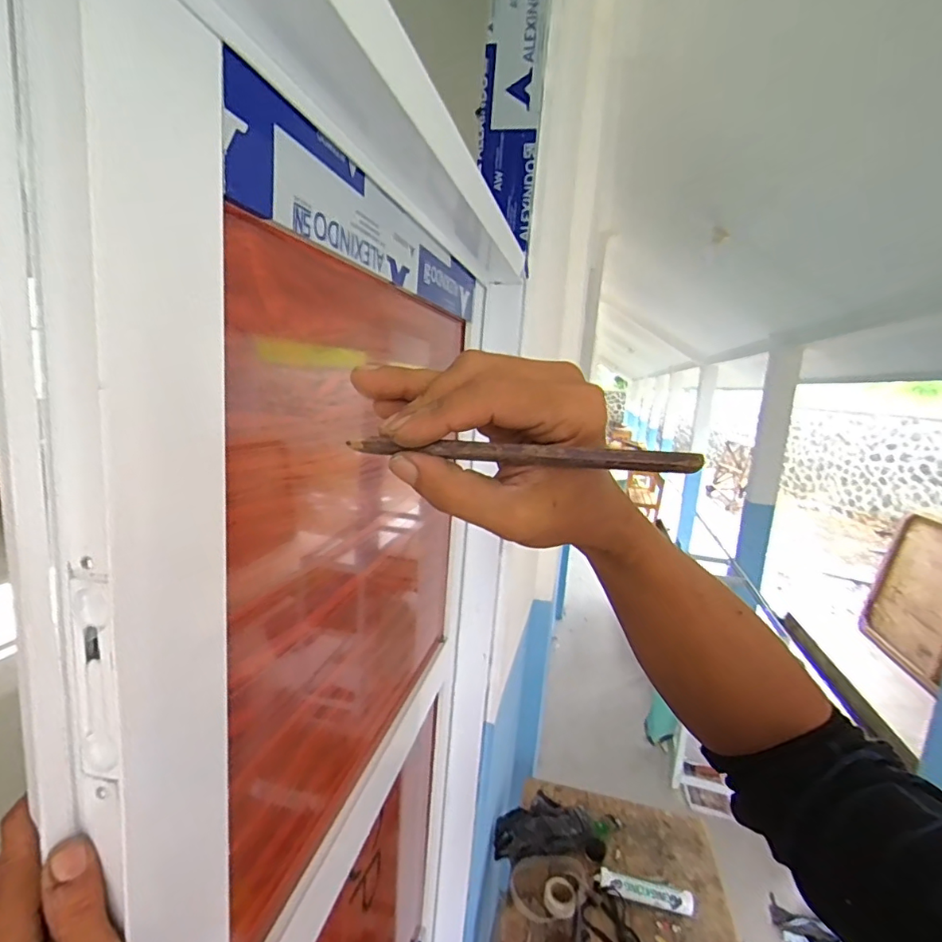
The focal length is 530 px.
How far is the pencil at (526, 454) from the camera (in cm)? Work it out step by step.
Edge pixels: (348, 445), (703, 463)
True size across the line of sight ≈ 16.0 cm
Size in pixels = √((703 − 348)² + (463 − 445)²) = 355 px
Depth = focal length × true size ÷ size in pixels = 530 × 16.0 ÷ 355 = 23.9 cm
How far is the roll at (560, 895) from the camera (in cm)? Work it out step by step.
Edge pixels: (559, 876), (559, 920)
True size across the line of sight ≈ 10.7 cm
Size in pixels = 920 − 876 = 44 px
Depth = focal length × true size ÷ size in pixels = 530 × 10.7 ÷ 44 = 128.9 cm
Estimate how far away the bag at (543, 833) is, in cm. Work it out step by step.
Edge pixels: (493, 832), (607, 827)
True size across the line of sight ≈ 30.8 cm
Size in pixels = √((607 − 493)² + (832 − 827)²) = 114 px
Depth = focal length × true size ÷ size in pixels = 530 × 30.8 ÷ 114 = 143.2 cm
